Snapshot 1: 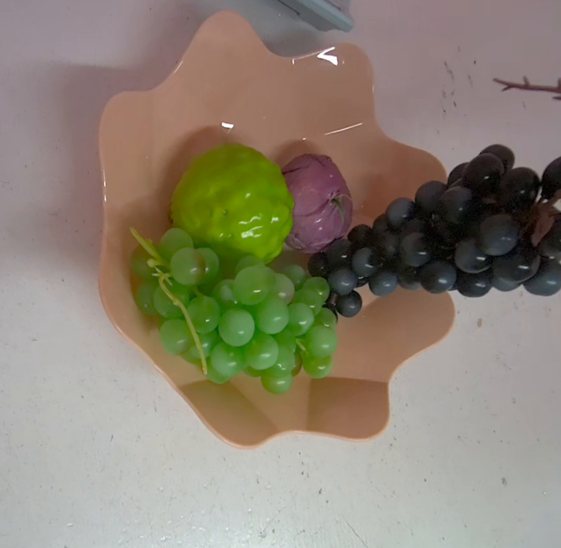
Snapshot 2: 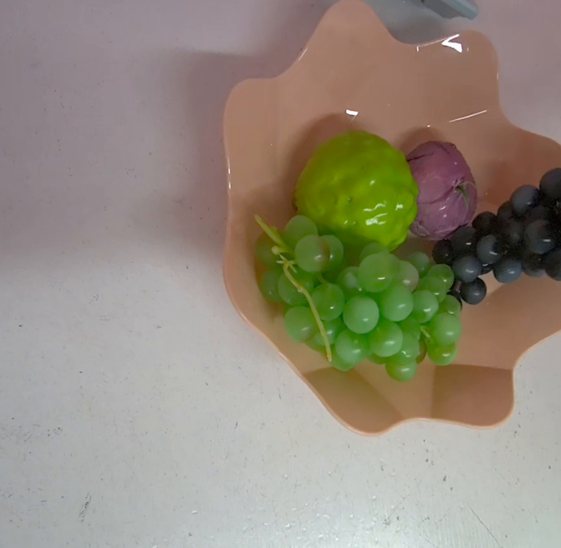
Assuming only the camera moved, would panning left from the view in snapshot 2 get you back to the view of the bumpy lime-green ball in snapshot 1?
no

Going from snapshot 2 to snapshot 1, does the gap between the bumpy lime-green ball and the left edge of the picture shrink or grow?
shrink

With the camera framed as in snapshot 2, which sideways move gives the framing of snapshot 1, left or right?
right

